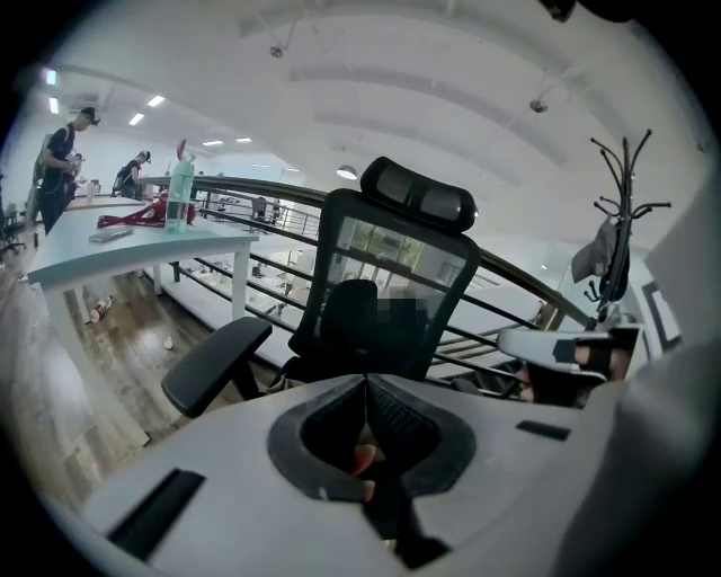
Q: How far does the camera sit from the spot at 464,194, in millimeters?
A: 441 millimeters
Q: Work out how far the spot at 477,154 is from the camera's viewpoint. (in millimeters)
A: 2564 millimeters
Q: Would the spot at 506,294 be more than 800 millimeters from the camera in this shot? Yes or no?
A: yes
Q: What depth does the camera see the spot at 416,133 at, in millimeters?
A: 2749 millimeters
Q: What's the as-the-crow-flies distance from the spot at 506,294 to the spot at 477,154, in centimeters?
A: 299.8 centimeters
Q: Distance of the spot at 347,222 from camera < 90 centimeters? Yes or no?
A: yes
